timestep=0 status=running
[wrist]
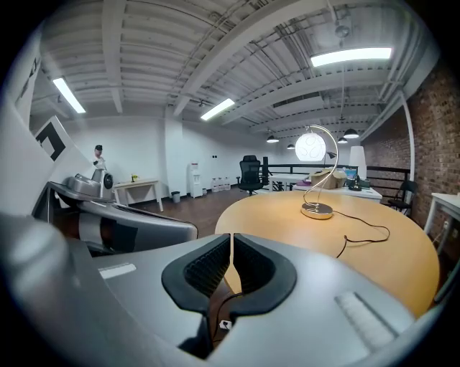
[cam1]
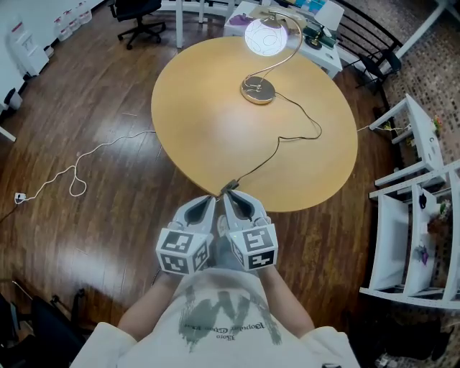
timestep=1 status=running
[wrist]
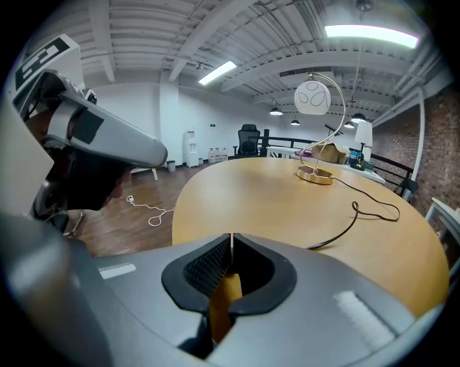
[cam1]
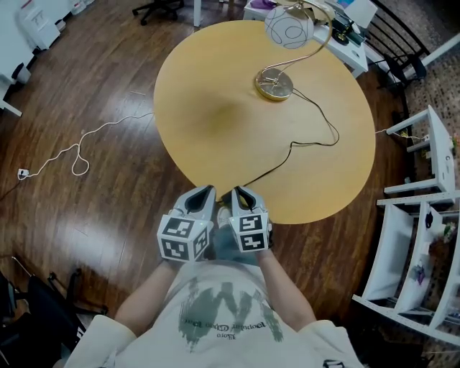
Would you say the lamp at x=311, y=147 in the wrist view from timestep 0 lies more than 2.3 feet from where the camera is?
No

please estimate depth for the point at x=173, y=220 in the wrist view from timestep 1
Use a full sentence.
Measured from the camera, the point at x=173, y=220 in the wrist view from timestep 1 is 0.5 feet away.

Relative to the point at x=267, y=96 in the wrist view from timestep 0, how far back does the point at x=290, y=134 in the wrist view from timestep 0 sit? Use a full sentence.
The depth gap between the point at x=267, y=96 in the wrist view from timestep 0 and the farther point at x=290, y=134 in the wrist view from timestep 0 is 8.4 feet.

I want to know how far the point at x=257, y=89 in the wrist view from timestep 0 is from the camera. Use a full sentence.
From the lens, the point at x=257, y=89 in the wrist view from timestep 0 is about 7.6 feet away.

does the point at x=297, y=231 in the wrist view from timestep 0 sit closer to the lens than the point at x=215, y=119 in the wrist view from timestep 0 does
Yes

